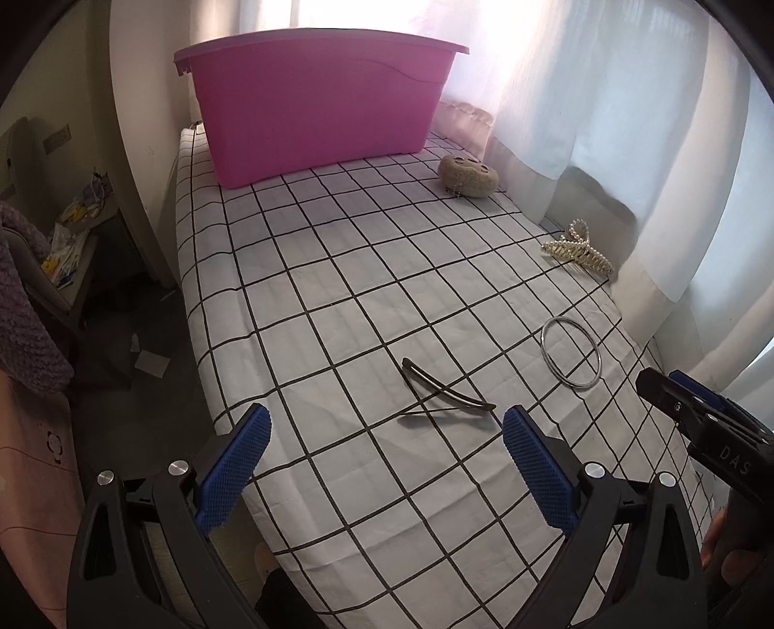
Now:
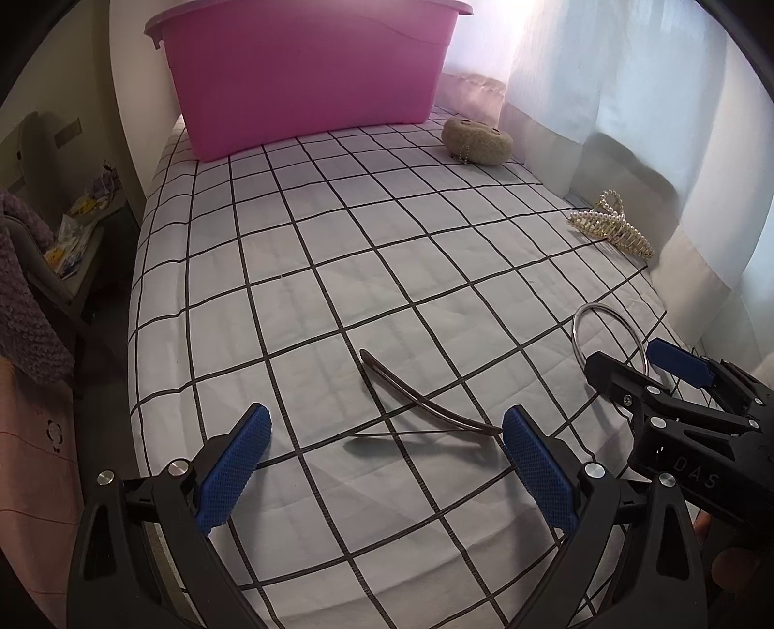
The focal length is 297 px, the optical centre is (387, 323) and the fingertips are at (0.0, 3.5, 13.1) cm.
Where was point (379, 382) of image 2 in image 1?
[415, 379]
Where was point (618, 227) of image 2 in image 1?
[583, 251]
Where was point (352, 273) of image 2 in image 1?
[384, 301]
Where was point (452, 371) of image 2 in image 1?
[459, 370]
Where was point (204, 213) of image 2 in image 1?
[246, 244]
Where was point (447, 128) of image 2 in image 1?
[443, 166]
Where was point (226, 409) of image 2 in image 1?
[310, 406]
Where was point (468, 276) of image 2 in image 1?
[466, 301]
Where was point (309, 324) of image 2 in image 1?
[361, 341]
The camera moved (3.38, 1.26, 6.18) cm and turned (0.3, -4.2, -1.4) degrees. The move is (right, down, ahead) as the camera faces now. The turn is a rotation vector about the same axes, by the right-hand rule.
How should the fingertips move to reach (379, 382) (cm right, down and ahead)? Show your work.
In image 1: (415, 379)
Lens distortion: small
Without the rotation = (415, 379) rotated by (-0.3, 4.2, 1.4) degrees = (436, 382)
Parallax in x = 436 - 379 = 57 px
Pixels from centre = 436 - 387 = 49 px
Depth = (focal length * move right - pixels from centre * move ahead) / parallax = (297 * 3.38 - 49 * 6.18) / 57 = (1003.86 - 302.82) / 57 = 701.04 / 57 = 12.3 cm
Right of the camera = (x - centre x) * depth / focal length = (379 - 387) * 12.3 / 297 = -0.3 cm
Down from the camera = (y - centre y) * depth / focal length = (382 - 323) * 12.3 / 297 = 2.4 cm
Offset = (right, down, depth) - fingertips = (-0.3, 2.4, 12.3) - (0.0, 3.5, 13.1) = (-0.3, -1.1, -0.8) cm
Between the fingers? maybe
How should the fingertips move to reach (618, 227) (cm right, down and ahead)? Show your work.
In image 1: (583, 251)
Lens distortion: too large to triangulate
Depth by eye ≈ 20.0 cm
Right of the camera ≈ 21.2 cm
Down from the camera ≈ -8.8 cm
Offset = (right, down, depth) - fingertips = (21.2, -8.8, 20.0) - (0.0, 3.5, 13.1) = (21.2, -12.3, 6.9) cm
Between the fingers? no
